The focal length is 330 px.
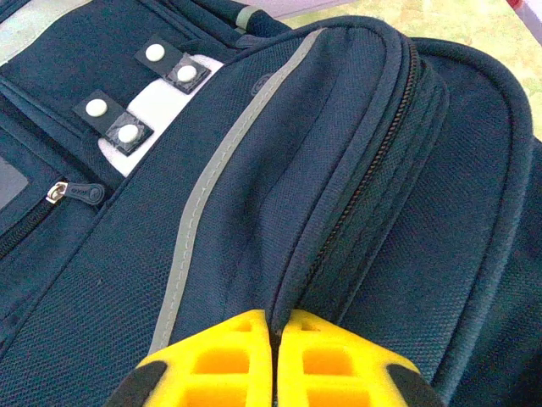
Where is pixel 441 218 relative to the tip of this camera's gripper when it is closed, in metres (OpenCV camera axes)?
(0.052, -0.025, 0.008)

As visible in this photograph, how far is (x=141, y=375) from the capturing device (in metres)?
0.059

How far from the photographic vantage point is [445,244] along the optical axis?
100 mm

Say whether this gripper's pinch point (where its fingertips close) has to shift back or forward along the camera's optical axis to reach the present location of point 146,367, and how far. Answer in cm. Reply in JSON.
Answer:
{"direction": "back", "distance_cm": 3.4}

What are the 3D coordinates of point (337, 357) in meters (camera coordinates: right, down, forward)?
(0.014, 0.033, 0.070)

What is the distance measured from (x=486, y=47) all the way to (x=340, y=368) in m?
0.548

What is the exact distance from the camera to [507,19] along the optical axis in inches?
19.16

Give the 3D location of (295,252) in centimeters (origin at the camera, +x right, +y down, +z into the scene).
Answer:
(0.6, 1.2, 8.5)

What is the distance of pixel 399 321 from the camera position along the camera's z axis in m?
0.093

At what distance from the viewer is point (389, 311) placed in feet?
0.310

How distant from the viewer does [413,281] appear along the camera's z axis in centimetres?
9.7

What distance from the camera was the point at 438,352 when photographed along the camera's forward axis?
3.35 inches

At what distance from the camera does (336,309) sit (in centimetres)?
9.4

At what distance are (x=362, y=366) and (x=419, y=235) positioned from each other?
53 millimetres

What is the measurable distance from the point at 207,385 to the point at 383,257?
0.065 meters

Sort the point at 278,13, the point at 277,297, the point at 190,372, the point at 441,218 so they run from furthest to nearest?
the point at 278,13, the point at 441,218, the point at 277,297, the point at 190,372

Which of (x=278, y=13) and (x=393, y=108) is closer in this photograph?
(x=393, y=108)

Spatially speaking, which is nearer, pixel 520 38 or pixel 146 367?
pixel 146 367

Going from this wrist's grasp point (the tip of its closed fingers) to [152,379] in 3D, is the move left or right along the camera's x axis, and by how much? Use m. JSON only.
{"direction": "left", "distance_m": 0.022}

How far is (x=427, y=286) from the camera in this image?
9.6cm

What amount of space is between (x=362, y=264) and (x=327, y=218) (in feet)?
0.067

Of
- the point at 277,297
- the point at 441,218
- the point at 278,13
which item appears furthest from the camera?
the point at 278,13

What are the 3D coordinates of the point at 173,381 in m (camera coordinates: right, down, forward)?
(-0.017, 0.031, 0.058)

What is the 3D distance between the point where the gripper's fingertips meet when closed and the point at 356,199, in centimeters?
3.8
